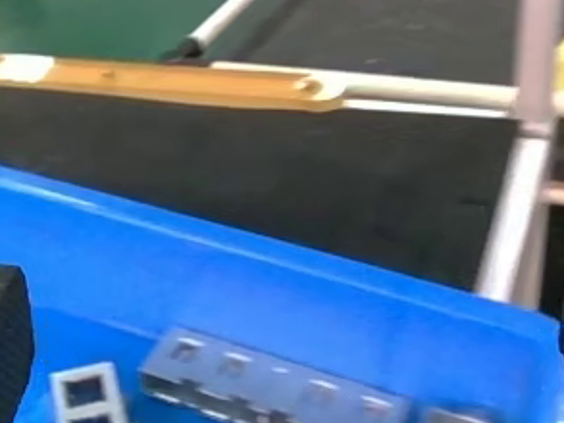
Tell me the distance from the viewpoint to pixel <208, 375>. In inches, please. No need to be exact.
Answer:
Around 14 inches.
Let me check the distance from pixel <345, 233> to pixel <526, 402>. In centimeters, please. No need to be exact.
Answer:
Around 18 centimeters.
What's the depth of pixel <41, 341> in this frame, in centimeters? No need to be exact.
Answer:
Around 39 centimeters.
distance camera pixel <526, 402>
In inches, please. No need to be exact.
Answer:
Around 13 inches.
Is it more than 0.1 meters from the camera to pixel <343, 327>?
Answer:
Yes.
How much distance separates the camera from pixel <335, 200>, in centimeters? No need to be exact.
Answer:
Around 52 centimeters.
